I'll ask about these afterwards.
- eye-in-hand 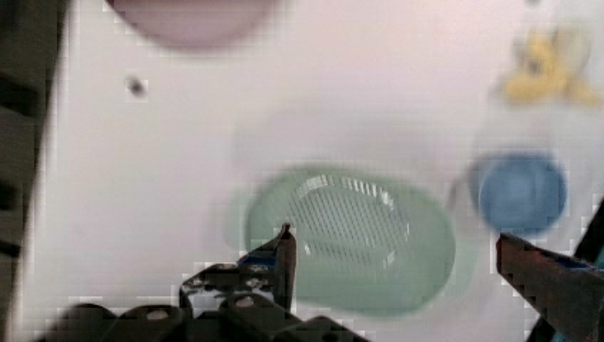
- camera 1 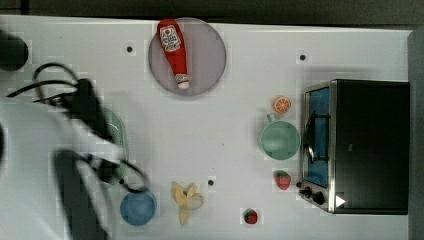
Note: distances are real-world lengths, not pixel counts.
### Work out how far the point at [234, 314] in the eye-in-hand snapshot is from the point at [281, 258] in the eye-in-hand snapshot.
3.4 centimeters

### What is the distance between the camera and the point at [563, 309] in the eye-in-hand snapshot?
13.0 centimeters

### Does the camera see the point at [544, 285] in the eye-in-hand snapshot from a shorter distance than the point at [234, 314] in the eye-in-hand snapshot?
no

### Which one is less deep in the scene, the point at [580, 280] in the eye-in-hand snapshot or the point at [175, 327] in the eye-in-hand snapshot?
the point at [175, 327] in the eye-in-hand snapshot

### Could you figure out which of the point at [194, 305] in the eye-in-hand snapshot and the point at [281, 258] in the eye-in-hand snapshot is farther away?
the point at [281, 258] in the eye-in-hand snapshot

